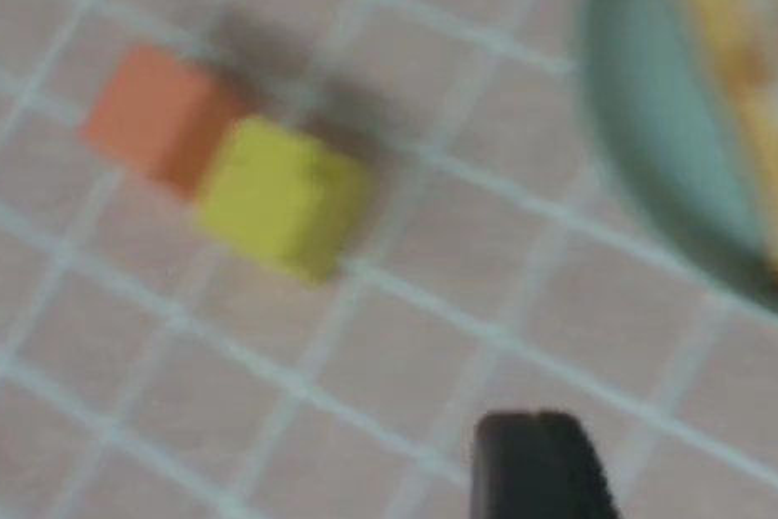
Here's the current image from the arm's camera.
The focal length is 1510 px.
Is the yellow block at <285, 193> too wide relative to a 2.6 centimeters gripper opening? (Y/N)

Y

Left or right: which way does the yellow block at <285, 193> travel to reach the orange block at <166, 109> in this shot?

left

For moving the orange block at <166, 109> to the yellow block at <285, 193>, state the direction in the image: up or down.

down

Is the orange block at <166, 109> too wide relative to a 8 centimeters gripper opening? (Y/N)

N

